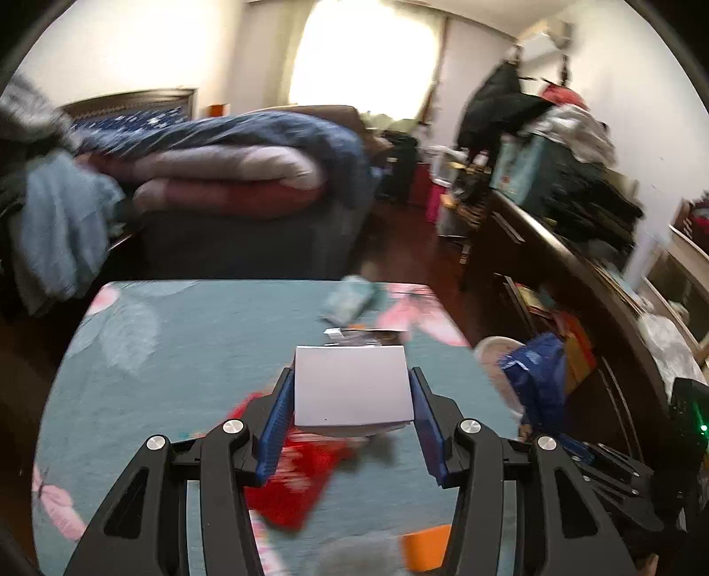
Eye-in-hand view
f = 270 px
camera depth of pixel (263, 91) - 2321 millimeters
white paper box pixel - (352, 386)
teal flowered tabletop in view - Yes
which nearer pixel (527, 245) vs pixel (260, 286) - Pixel (260, 286)
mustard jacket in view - No
